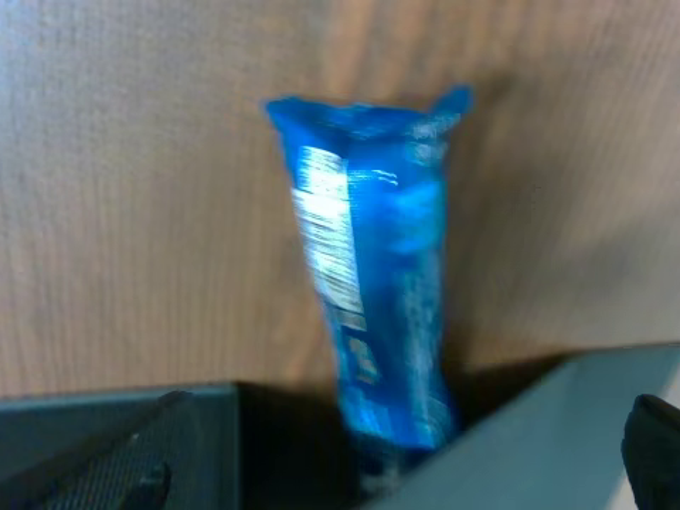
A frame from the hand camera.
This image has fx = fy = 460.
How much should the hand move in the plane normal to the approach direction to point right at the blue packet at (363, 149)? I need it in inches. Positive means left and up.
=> [+0.4, +1.7]
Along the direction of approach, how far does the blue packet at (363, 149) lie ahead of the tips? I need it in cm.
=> 5.1
